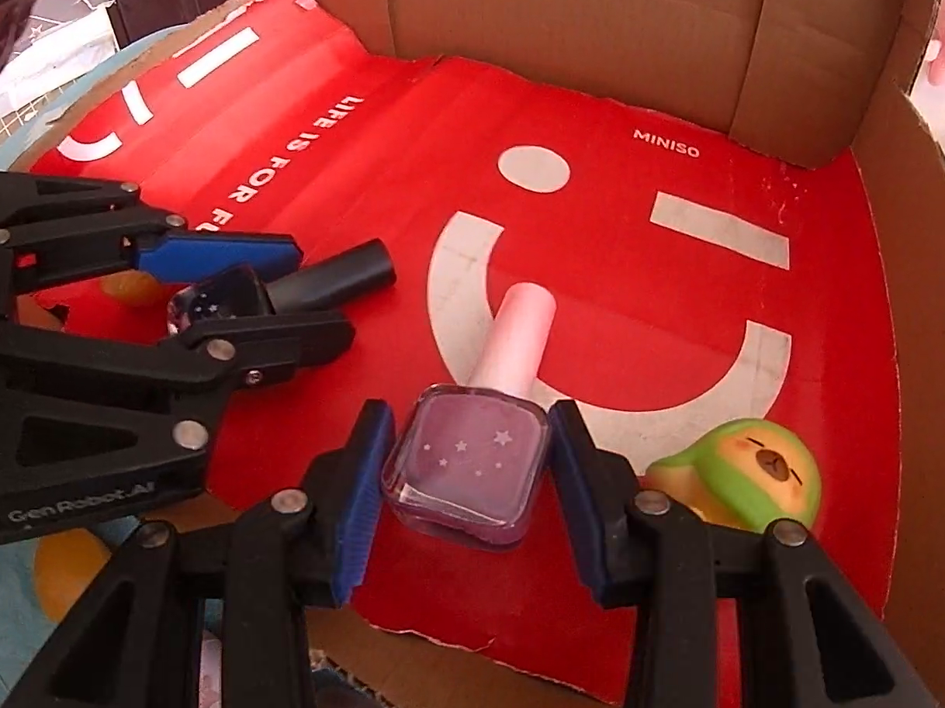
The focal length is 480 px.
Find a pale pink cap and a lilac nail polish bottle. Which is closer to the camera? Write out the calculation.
Pale pink cap: at (513, 335), depth: about 13.3 cm
Lilac nail polish bottle: at (472, 463), depth: about 10.4 cm
Depths: 10.4 < 13.3
Closer: lilac nail polish bottle
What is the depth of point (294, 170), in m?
0.210
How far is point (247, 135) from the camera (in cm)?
22.9
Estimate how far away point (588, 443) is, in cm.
9.6
